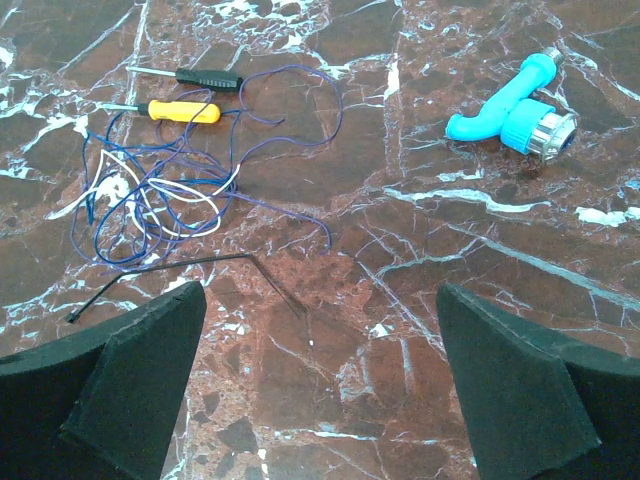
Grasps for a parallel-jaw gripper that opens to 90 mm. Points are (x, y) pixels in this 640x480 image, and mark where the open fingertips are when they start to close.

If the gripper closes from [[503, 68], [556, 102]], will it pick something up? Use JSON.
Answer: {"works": true}

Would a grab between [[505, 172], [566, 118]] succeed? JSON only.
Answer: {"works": true}

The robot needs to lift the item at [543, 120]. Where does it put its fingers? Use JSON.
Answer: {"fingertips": [[496, 85], [585, 152]]}

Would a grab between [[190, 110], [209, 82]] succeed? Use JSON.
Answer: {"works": false, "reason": "finger_hits_object"}

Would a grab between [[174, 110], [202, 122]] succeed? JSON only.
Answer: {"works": false, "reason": "too_narrow"}

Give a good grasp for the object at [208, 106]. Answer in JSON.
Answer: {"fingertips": [[182, 132], [193, 100]]}

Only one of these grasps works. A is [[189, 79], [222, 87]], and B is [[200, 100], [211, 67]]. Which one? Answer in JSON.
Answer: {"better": "B", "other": "too_narrow"}

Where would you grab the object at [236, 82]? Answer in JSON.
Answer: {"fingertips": [[203, 99], [217, 67]]}

